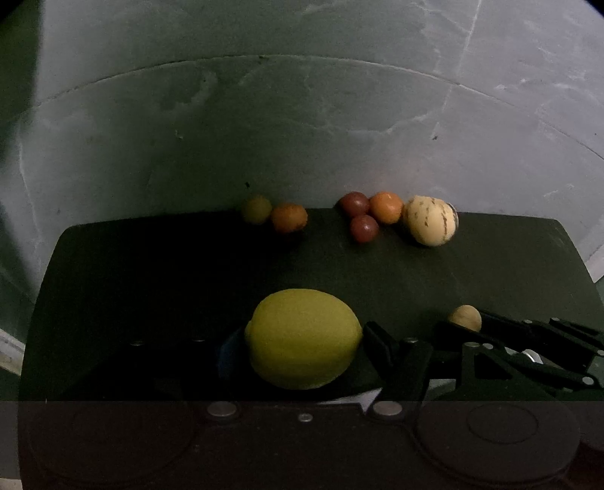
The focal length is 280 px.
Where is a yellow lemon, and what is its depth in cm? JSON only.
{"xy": [304, 337], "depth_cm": 12.5}
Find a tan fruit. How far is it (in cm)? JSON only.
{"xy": [465, 317], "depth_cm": 16.1}
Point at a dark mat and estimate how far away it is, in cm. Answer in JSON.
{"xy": [150, 271], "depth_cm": 20.3}
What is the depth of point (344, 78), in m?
0.159
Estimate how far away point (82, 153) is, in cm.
16.1
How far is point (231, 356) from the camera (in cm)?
11.6
